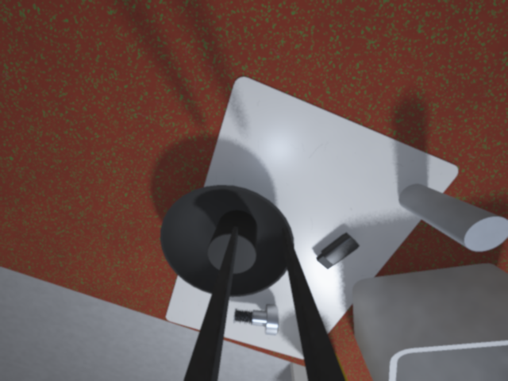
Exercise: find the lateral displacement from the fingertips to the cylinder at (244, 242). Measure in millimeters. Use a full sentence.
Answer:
To line the gripper up with the cylinder at (244, 242), it needs to move 15 mm left.
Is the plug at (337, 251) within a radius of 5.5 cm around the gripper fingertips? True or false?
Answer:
false
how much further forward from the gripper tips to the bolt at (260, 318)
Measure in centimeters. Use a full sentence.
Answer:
The along-axis distance from the fingertips to the bolt at (260, 318) works out to 3.9 cm.
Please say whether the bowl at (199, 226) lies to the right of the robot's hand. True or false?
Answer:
false
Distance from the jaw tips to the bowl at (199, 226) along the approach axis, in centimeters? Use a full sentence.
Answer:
The remaining forward travel before the fingers are even with the bowl at (199, 226) is 6.8 cm.
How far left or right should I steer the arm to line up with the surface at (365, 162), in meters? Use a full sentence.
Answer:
The left/right gap between the gripper fingers and the surface at (365, 162) measures 0.119 m right.
